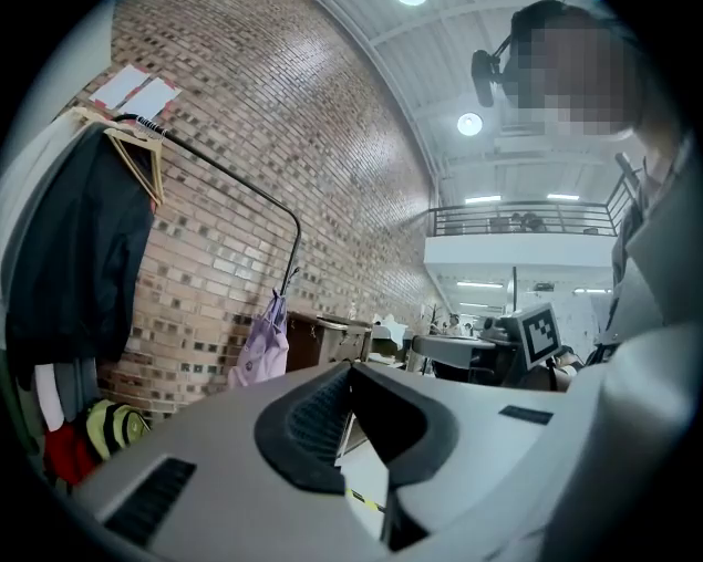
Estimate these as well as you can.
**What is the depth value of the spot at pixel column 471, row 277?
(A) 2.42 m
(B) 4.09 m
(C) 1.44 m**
(B)

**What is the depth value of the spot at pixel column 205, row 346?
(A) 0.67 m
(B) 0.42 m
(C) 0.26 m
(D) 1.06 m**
(A)

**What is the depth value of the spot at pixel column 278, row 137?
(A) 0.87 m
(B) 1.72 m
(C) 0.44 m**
(A)

